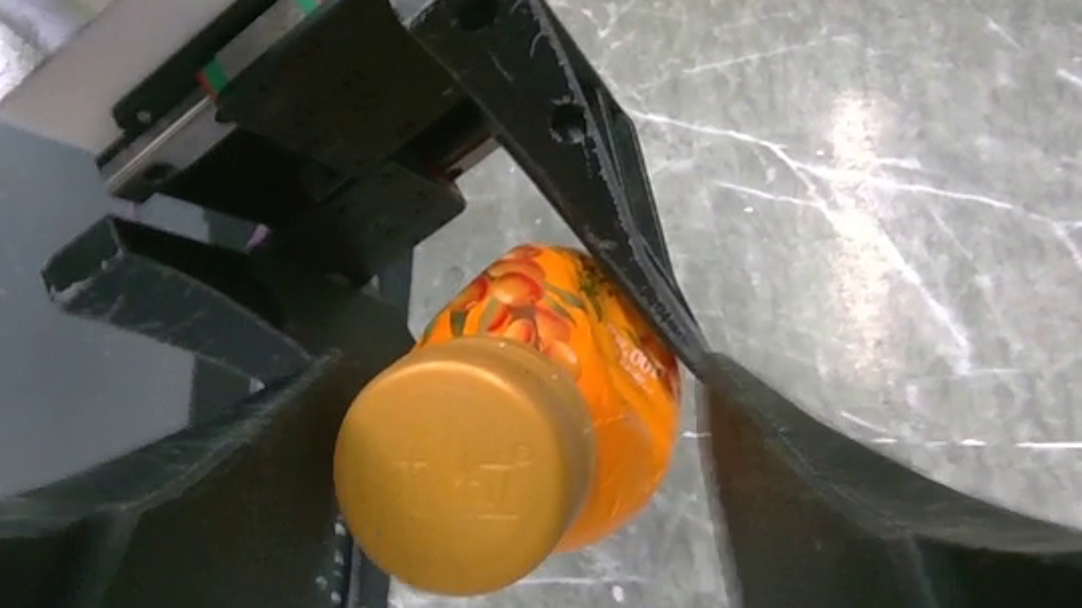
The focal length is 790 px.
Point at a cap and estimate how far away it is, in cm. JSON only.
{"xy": [466, 444], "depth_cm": 12.1}
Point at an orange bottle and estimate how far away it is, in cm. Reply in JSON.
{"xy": [510, 440], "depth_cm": 12.0}
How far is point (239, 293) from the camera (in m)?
0.173
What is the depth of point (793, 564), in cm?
9.0
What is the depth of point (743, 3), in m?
0.470
